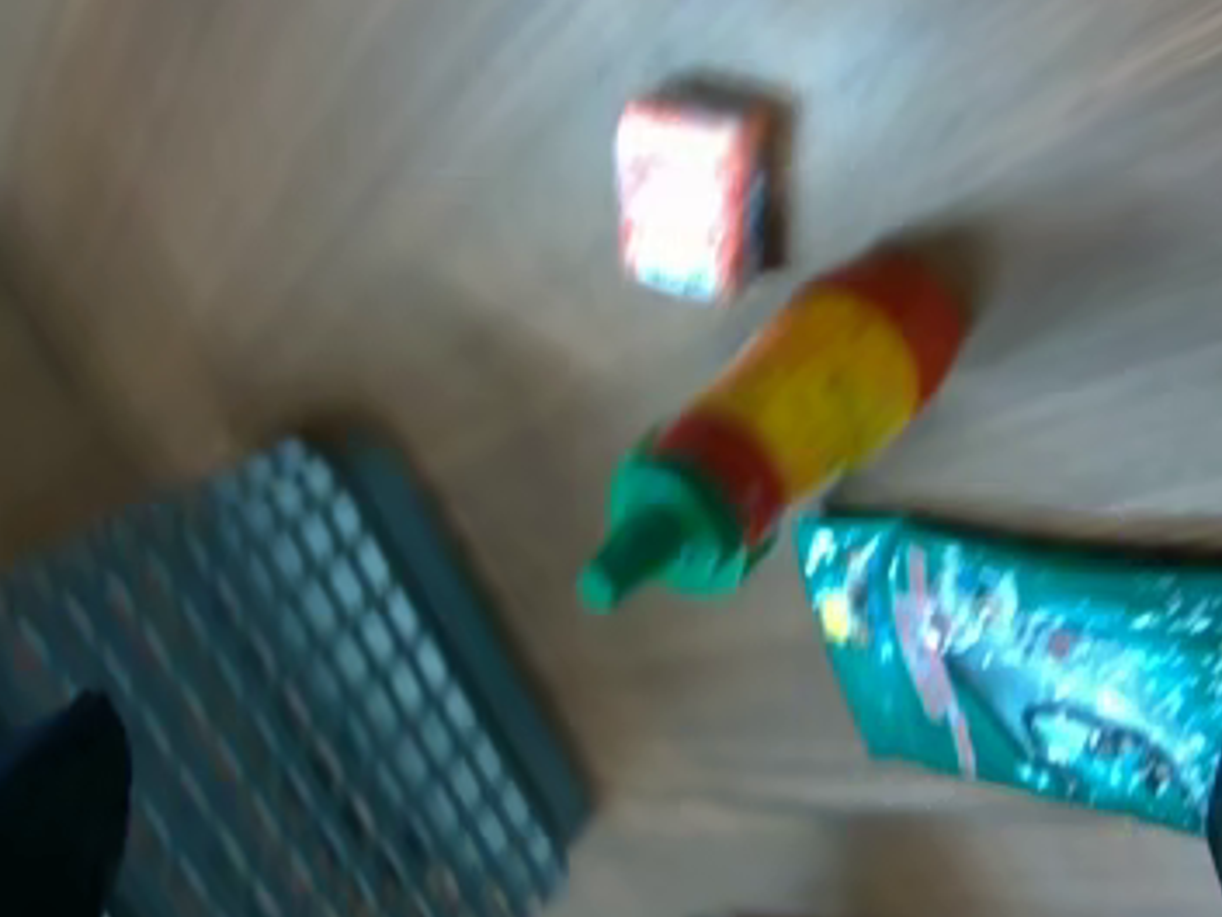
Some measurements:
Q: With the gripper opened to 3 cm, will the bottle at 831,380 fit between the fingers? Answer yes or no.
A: no
